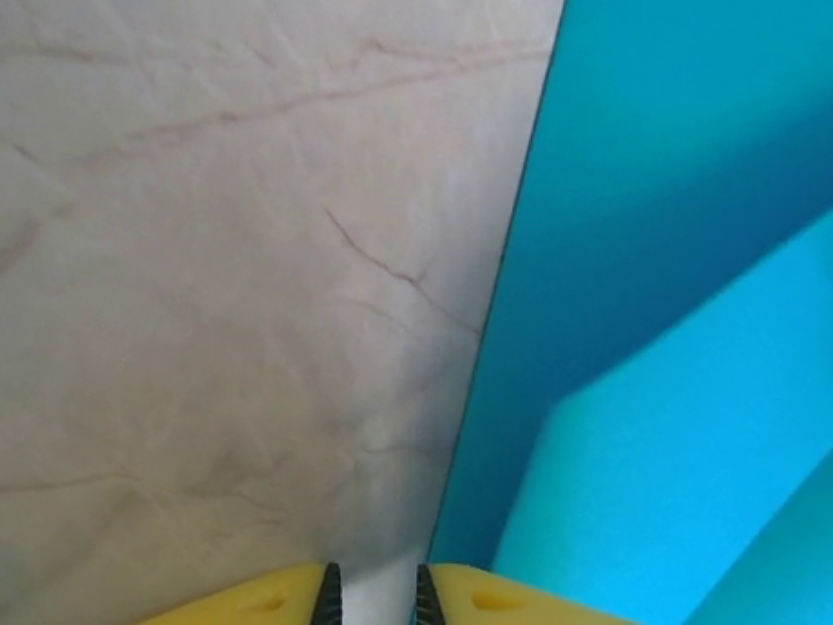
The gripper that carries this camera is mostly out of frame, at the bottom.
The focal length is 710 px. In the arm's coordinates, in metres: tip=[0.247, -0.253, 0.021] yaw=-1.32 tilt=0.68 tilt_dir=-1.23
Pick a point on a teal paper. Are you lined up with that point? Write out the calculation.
Teal paper: at (754, 78)
Spot straight below the gripper: (354, 578)
Offset right in the image ≈ 0.052 m
Offset up in the image ≈ 0.063 m
Image right, in the arm's axes = (cos(yaw), sin(yaw)) = (cos(-1.32), sin(-1.32)) = (0.248, -0.969)
Image up, in the arm's axes = (-sin(yaw), cos(yaw)) = (0.969, 0.248)
Move = offset right * image right + offset up * image up = 0.052 * (0.248, -0.969) + 0.063 * (0.969, 0.248) = (0.074, -0.035) m
Target = tip + move = (0.247, -0.253) + (0.074, -0.035) = (0.321, -0.288) m
Distance to move = sqrt(0.074^2 + (-0.035)^2) = 0.082 m
Lined up (within 0.02 m)? 0.082 >= 0.02, so no
